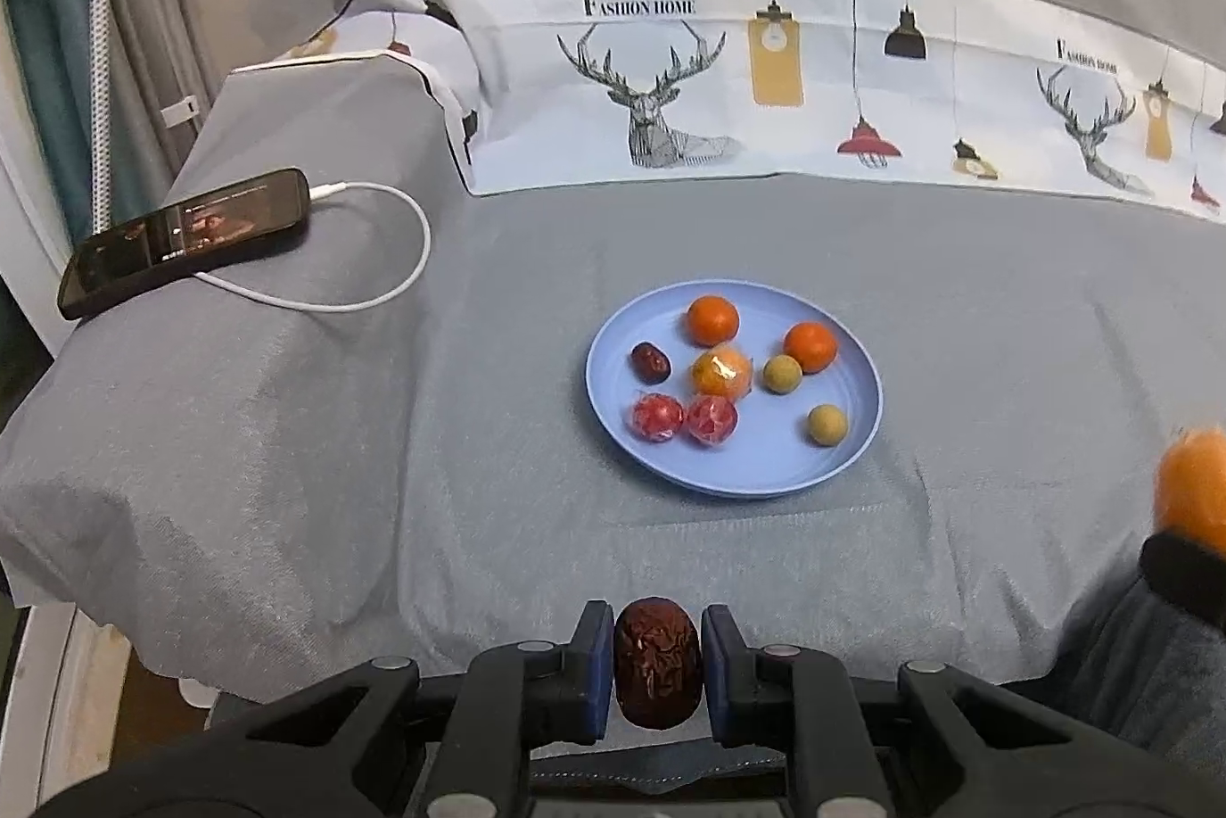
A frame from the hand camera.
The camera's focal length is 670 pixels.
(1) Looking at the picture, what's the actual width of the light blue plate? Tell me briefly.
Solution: Width-wise, the light blue plate comes in at 20.1cm.
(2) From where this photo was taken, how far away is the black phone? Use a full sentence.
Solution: The black phone has a depth from the camera of 30.0cm.
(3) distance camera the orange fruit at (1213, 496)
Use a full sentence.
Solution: The estimated depth of the orange fruit at (1213, 496) from the camera is 12.6cm.
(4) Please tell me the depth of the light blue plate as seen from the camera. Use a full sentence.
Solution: The picture puts the light blue plate at a depth of 42.0cm.
